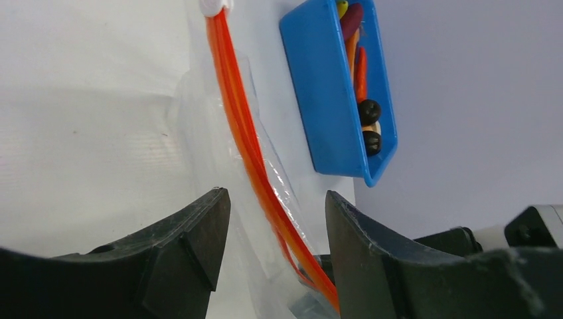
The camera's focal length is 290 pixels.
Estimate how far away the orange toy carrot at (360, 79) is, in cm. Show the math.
Real span ≈ 14.0 cm
Endpoints: (360, 47), (360, 102)
Span in pixels = 102 - 47 = 55 px
Depth = focal length × real span / span in pixels = 290 × 14.0 / 55 = 73.8 cm
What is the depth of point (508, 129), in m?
0.670
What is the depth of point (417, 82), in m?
0.778
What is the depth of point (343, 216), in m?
0.103
